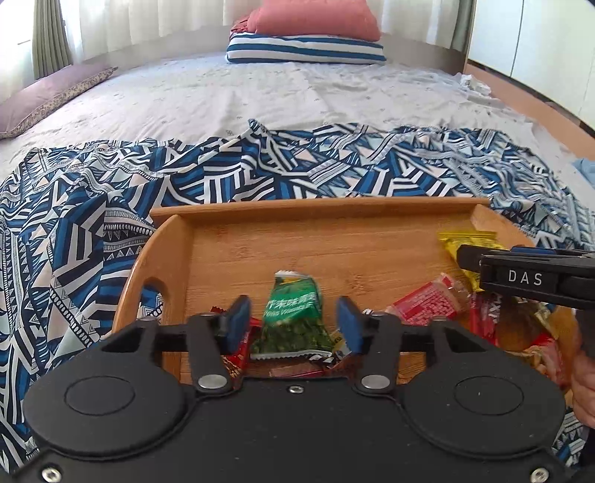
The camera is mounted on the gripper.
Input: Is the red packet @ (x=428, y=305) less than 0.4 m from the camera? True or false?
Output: True.
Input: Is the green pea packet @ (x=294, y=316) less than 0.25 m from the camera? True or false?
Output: True.
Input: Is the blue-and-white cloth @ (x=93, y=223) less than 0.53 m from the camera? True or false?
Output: True.
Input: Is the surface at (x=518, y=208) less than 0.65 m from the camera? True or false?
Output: True.
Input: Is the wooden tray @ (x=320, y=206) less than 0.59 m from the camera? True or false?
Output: True.
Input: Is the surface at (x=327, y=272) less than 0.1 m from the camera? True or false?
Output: False.
